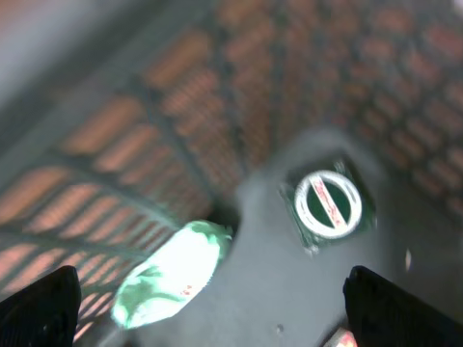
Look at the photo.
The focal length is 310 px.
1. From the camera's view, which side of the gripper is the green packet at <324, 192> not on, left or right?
left
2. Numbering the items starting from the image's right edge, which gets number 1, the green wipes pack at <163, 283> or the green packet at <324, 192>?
the green packet
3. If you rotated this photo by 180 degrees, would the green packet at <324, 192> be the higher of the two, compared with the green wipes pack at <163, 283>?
no
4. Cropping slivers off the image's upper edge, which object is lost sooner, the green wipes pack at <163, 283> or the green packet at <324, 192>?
the green packet
